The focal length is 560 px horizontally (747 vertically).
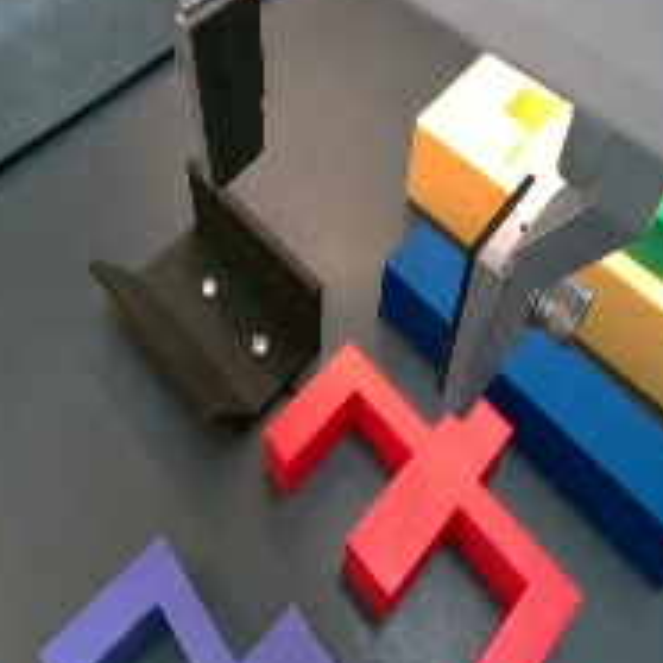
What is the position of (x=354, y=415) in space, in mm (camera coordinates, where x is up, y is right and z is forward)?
(-37, 13, 326)

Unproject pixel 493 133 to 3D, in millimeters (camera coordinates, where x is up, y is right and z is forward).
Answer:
(98, 107, 378)

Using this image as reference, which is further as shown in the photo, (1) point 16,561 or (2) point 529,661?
(1) point 16,561

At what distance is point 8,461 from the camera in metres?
0.314

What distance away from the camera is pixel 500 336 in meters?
0.116

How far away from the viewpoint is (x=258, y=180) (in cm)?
42.9

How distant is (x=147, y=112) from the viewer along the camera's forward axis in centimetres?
46.3

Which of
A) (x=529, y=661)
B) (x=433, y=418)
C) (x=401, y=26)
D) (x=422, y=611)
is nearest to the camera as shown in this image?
(x=529, y=661)

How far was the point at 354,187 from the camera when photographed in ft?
1.408

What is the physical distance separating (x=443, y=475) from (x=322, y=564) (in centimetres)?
7.4

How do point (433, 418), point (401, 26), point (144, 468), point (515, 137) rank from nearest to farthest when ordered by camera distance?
point (144, 468) < point (433, 418) < point (515, 137) < point (401, 26)

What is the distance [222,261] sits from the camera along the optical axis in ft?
1.255

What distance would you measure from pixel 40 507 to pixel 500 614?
0.255 m

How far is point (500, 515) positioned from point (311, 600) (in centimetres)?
10.2

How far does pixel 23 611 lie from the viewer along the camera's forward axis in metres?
0.276

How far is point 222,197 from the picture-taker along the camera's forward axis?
1.147ft

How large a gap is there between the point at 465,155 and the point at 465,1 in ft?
1.016

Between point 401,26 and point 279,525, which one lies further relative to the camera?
point 401,26

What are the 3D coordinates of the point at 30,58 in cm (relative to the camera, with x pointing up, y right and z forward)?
(16.2, -23.9, 43.7)

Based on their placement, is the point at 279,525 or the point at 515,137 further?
the point at 515,137

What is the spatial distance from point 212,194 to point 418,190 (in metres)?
0.150

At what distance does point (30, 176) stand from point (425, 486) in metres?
0.348

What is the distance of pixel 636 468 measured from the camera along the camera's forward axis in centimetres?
28.7
